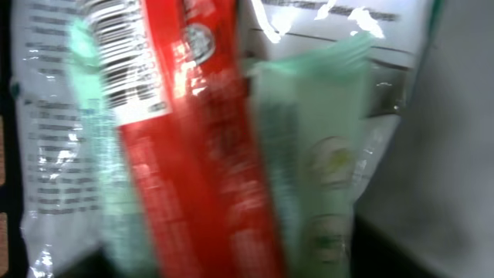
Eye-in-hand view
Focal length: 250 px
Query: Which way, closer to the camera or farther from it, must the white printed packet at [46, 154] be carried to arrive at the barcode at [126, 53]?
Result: Closer.
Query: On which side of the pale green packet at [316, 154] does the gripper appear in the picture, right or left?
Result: Left.
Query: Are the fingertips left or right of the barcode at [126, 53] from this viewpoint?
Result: Right.
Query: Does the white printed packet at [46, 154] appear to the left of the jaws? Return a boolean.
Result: True
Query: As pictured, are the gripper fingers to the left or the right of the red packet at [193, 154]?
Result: Right.
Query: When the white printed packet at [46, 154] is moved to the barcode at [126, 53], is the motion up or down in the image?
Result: Up.
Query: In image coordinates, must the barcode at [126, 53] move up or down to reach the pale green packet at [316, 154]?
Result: Down.
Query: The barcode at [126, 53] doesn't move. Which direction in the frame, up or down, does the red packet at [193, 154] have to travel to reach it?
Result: Up.
